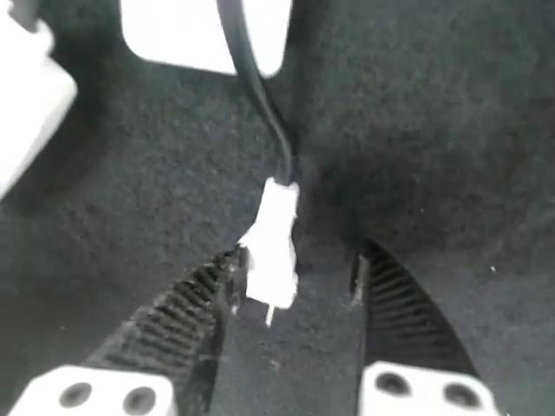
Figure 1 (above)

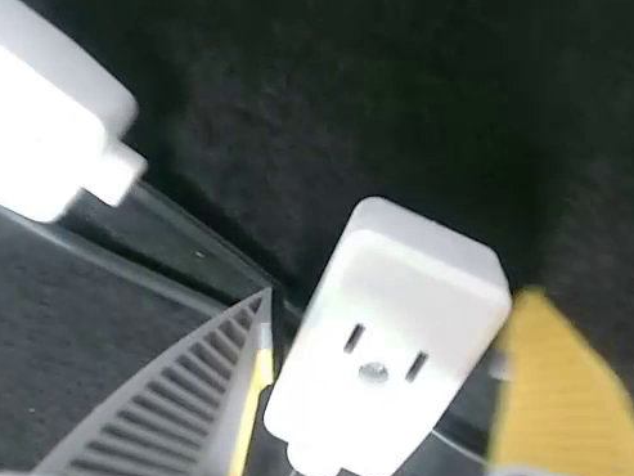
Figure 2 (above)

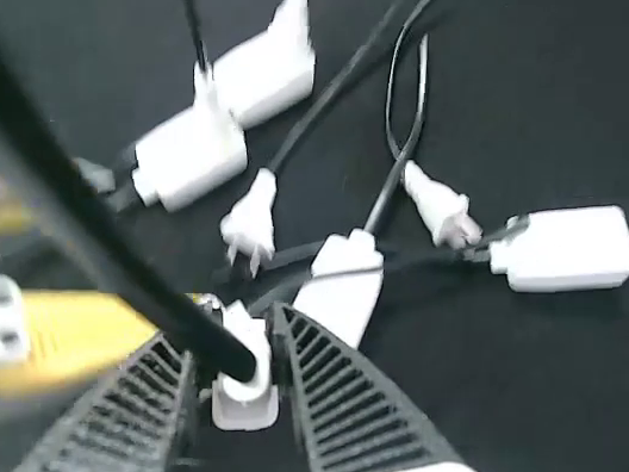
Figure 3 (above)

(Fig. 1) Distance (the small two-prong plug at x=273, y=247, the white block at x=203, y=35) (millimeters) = 63
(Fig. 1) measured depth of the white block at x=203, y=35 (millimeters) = 90
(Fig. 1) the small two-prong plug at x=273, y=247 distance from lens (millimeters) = 122
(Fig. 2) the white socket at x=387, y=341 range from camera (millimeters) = 104
